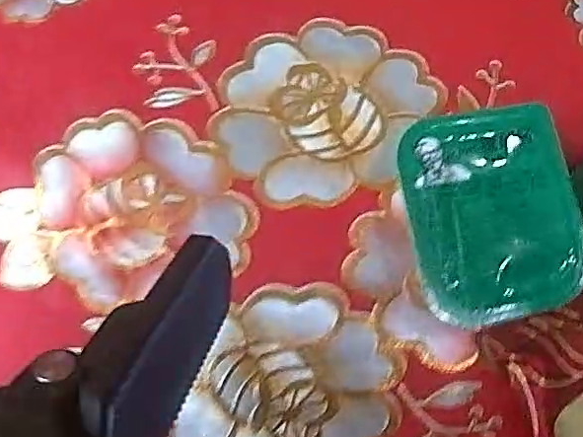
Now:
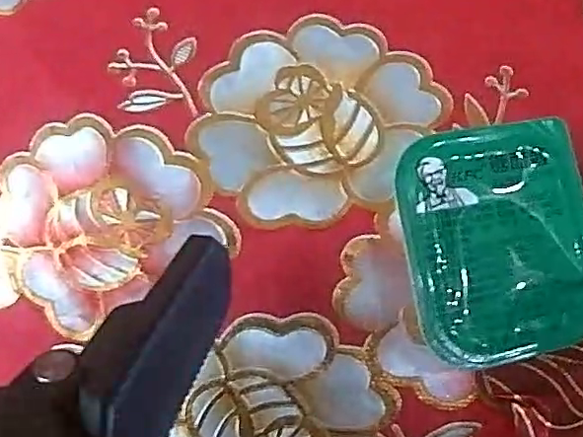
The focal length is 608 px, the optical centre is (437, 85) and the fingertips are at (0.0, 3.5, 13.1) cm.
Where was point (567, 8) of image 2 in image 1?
[550, 8]
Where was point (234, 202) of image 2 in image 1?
[252, 185]
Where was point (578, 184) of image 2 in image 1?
[561, 162]
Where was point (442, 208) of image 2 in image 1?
[438, 182]
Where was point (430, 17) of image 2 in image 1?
[425, 18]
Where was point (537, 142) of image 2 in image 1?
[523, 125]
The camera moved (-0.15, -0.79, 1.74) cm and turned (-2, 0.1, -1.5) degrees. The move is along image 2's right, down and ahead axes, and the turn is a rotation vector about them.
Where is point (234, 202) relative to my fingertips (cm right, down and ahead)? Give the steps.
Match in image 1: (252, 185)
Lens distortion: large, but it has little effect on this depth
With the camera's turn undone = (252, 185) rotated by (2, -0.1, 1.5) degrees = (249, 159)
Parallax in y = 159 - 202 = -43 px
Pixels from centre = 159 - 85 = 74 px
Depth = (focal length * move down - pixels from centre * move ahead) / parallax = (608 * (-0.79) - 74 * 1.74) / (-43) = (-480.32 - 128.76) / (-43) = -609.08 / (-43) = 14.2 cm
Right of the camera: about -5.0 cm
Down from the camera: about 2.9 cm
Offset = (right, down, depth) - fingertips = (-5.0, 2.9, 14.2) - (0.0, 3.5, 13.1) = (-5.0, -0.6, 1.1) cm
Between the fingers? maybe
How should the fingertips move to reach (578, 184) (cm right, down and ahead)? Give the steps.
Match in image 1: (561, 162)
Lens distortion: small
With the camera's turn undone = (561, 162) rotated by (2, -0.1, 1.5) degrees = (558, 144)
Parallax in y = 144 - 184 = -40 px
Pixels from centre = 144 - 85 = 59 px
Depth = (focal length * move down - pixels from centre * move ahead) / parallax = (608 * (-0.79) - 59 * 1.74) / (-40) = (-480.32 - 102.66) / (-40) = -582.98 / (-40) = 14.6 cm
Right of the camera: about 3.5 cm
Down from the camera: about 2.5 cm
Offset = (right, down, depth) - fingertips = (3.5, 2.5, 14.6) - (0.0, 3.5, 13.1) = (3.5, -1.0, 1.5) cm
Between the fingers? no
